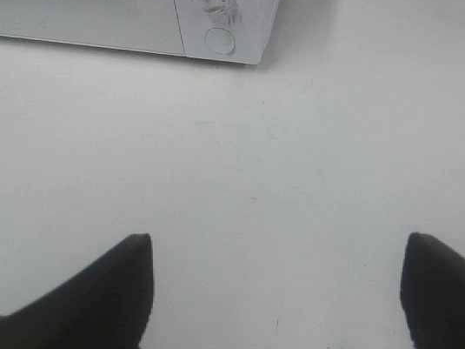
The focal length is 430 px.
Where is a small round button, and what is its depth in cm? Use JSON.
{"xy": [221, 42], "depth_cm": 50.3}
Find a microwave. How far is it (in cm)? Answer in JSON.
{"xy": [209, 10], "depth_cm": 45.2}
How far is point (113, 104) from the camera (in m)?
0.501
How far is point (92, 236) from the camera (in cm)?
39.4
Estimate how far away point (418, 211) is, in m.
0.412
